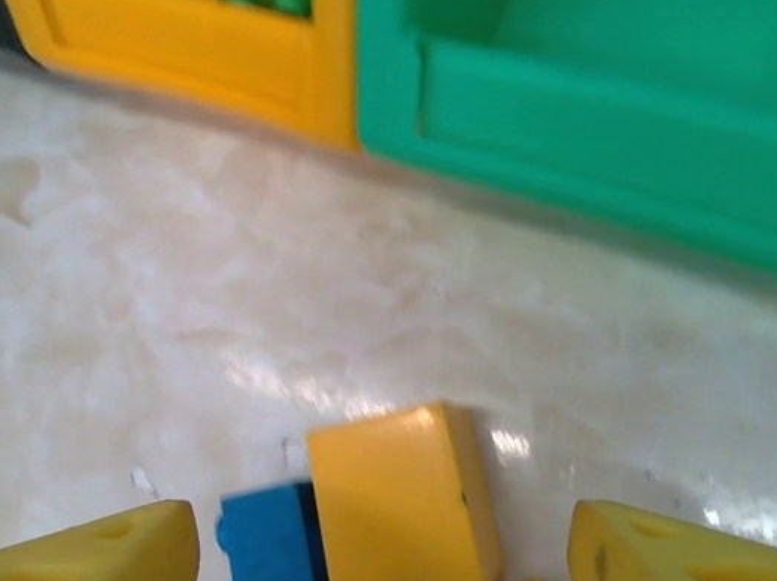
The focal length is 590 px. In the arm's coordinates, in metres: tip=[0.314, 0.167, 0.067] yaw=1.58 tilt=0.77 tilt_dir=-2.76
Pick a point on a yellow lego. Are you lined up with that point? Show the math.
Yellow lego: at (404, 510)
Spot straight below the gripper: (426, 515)
Offset right in the picture: about -0.004 m
Offset up in the picture: about 0.001 m
Picture right, in the arm's axes = (cos(yaw), sin(yaw)) = (cos(1.58), sin(1.58)) = (-0.009, 1.000)
Picture up, in the arm's axes = (-sin(yaw), cos(yaw)) = (-1.000, -0.009)
Move = offset right * picture right + offset up * picture up = -0.004 * (-0.009, 1.000) + 0.001 * (-1.000, -0.009) = (-0.001, -0.004) m
New position = tip + move = (0.314, 0.167) + (-0.001, -0.004) = (0.313, 0.163) m
Distance to move = sqrt((-0.001)^2 + (-0.004)^2) = 0.004 m
Lined up (within 0.02 m)? 0.004 < 0.02, so yes
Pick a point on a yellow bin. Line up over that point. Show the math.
Yellow bin: at (117, 12)
Spot straight below the gripper: (426, 515)
Offset right in the picture: about -0.079 m
Offset up in the picture: about 0.130 m
Picture right, in the arm's axes = (cos(yaw), sin(yaw)) = (cos(1.58), sin(1.58)) = (-0.009, 1.000)
Picture up, in the arm's axes = (-sin(yaw), cos(yaw)) = (-1.000, -0.009)
Move = offset right * picture right + offset up * picture up = -0.079 * (-0.009, 1.000) + 0.130 * (-1.000, -0.009) = (-0.129, -0.080) m
New position = tip + move = (0.314, 0.167) + (-0.129, -0.080) = (0.185, 0.087) m
Distance to move = sqrt((-0.129)^2 + (-0.080)^2) = 0.152 m
Already lined up (within 0.02 m)? 0.152 >= 0.02, so no
